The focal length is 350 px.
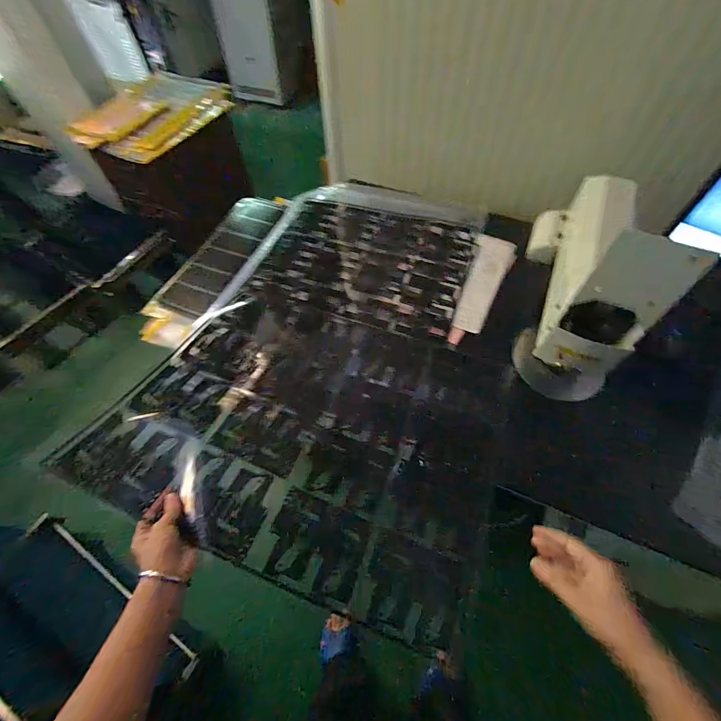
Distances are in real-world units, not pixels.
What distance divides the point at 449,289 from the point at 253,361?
475 millimetres

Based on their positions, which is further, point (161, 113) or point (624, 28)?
point (161, 113)

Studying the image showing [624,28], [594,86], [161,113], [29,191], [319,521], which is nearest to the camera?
[319,521]

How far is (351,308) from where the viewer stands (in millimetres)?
809

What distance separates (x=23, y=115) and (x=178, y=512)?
240.7 centimetres

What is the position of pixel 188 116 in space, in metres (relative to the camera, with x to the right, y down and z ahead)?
(-0.834, -1.186, 1.699)

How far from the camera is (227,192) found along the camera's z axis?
2302mm

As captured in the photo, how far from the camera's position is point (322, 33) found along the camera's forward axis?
0.942m

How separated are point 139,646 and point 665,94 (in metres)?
1.394

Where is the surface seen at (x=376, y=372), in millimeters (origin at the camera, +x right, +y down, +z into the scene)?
(32, 26, 718)

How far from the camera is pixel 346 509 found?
55.8cm

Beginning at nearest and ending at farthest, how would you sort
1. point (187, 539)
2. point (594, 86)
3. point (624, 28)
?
point (187, 539) < point (624, 28) < point (594, 86)

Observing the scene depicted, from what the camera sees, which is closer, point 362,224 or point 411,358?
point 411,358

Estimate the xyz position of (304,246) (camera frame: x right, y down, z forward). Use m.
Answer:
(-0.148, -0.302, 0.926)

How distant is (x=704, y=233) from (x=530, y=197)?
454mm

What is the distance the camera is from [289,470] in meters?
0.570

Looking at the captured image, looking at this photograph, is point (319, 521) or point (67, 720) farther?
point (319, 521)

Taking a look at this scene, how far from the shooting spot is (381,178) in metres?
1.205

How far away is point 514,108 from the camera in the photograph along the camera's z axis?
95.2cm

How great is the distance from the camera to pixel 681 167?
86.4 cm

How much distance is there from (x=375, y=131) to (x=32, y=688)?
60.90 inches

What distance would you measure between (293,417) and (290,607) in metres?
0.286

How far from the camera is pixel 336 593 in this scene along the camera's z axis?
490mm
